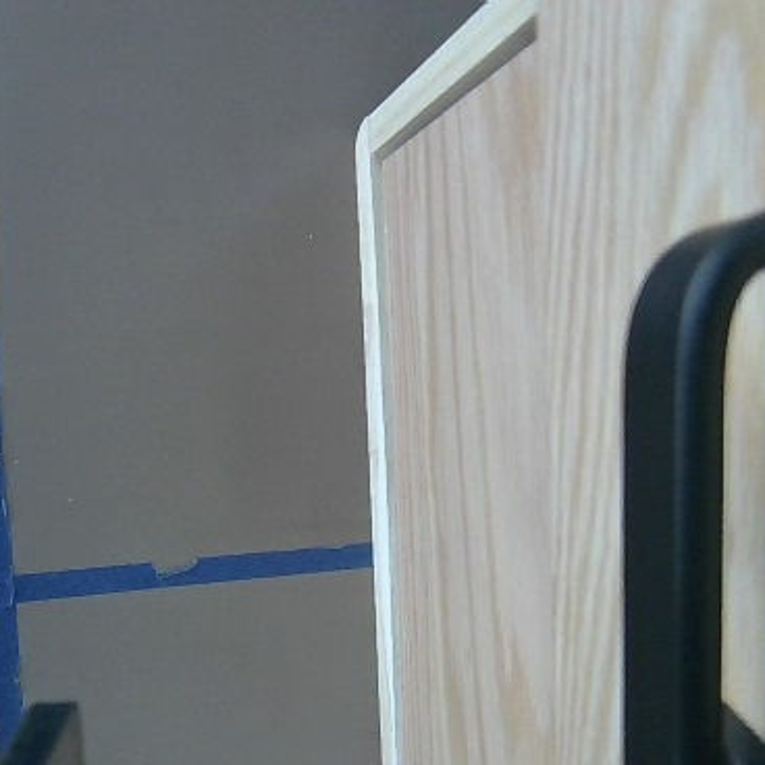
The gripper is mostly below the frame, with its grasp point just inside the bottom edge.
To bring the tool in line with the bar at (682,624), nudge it right.
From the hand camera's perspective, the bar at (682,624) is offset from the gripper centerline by 1 in up.
